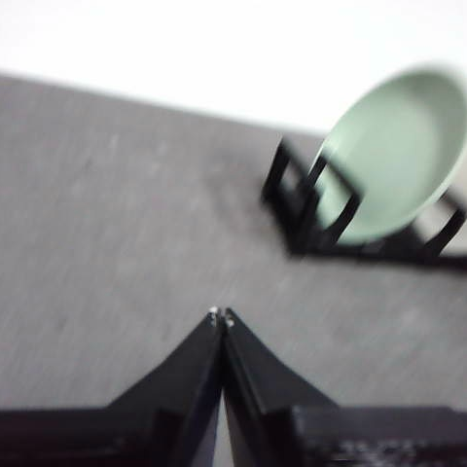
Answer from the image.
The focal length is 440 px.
**Question:** How should I move, left or right, to get my gripper in line with the green plate @ x=396, y=143?
a) right
b) left
**Answer:** a

**Question:** Quick check: fingertips to the green plate @ x=396, y=143, along the approach axis, how far?
a) 5 inches
b) 9 inches
c) 15 inches
**Answer:** c

